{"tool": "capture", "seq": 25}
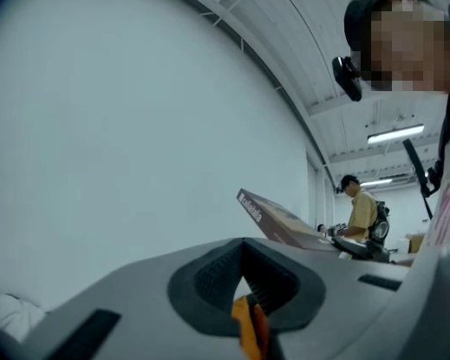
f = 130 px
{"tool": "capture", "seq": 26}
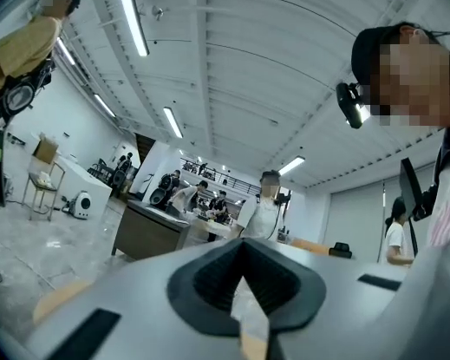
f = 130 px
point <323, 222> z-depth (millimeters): 2955
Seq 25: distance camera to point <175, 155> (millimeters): 640
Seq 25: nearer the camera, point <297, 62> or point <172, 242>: point <172, 242>
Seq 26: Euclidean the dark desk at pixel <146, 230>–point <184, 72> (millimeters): 2296
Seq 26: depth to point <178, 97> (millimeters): 2318
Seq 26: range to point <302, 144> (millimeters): 2342
